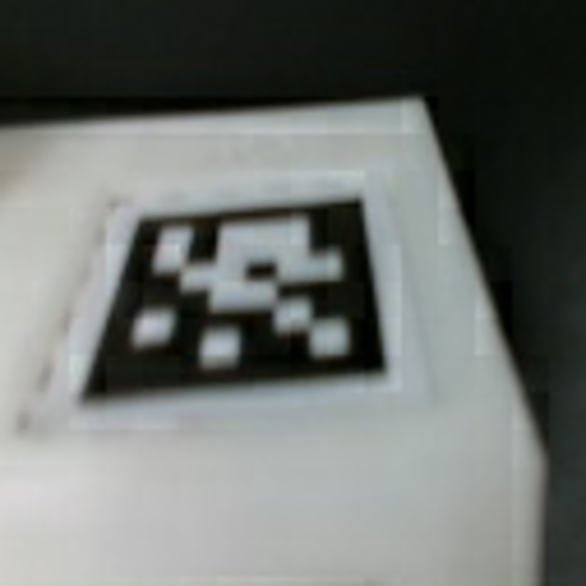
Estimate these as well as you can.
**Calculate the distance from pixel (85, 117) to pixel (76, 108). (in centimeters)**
0.1 cm

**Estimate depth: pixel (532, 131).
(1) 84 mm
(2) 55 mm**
1

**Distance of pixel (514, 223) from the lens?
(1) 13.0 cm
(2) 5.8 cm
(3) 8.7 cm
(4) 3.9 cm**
3

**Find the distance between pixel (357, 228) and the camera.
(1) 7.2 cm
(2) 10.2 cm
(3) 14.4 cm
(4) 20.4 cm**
1

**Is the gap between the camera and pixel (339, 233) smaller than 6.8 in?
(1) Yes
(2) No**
1

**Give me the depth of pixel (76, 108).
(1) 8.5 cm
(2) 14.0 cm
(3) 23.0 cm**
1

